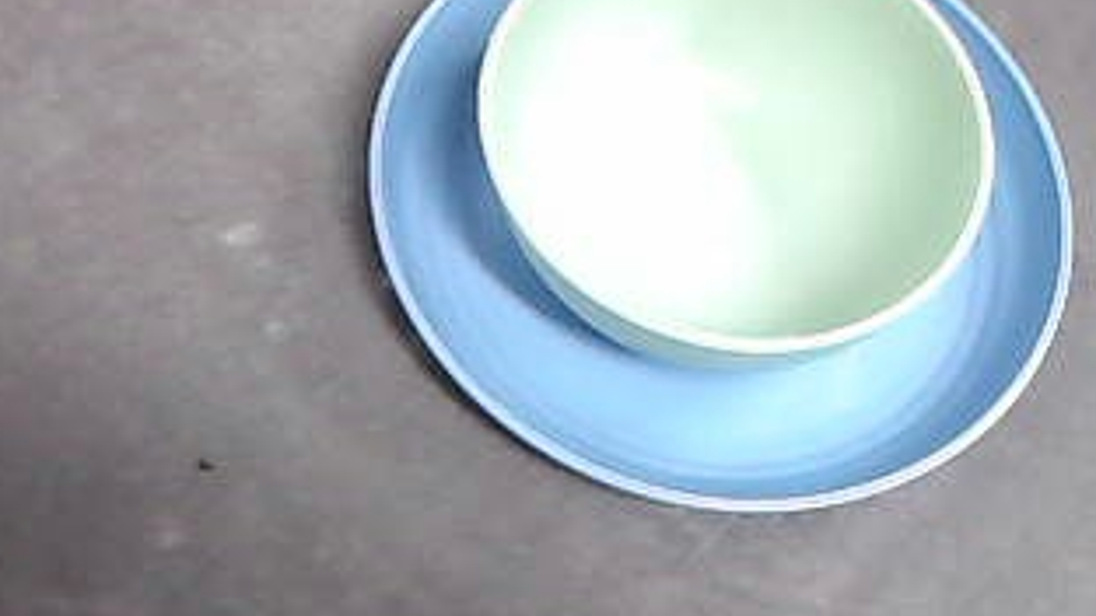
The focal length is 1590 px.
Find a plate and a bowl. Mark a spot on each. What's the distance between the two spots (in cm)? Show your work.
Plate: pixel (845, 425), depth ≈ 44.1 cm
Bowl: pixel (730, 117), depth ≈ 48.2 cm
Gap across the image ≈ 9.7 cm
Depth gap = 48.2 - 44.1 = 4.1 cm
Straight-line distance = sqrt(gap across the image^2 + depth gap^2) = sqrt(9.7^2 + 4.1^2) = 10.5 cm
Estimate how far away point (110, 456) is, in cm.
40.8
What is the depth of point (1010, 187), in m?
0.474
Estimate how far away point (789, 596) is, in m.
0.422
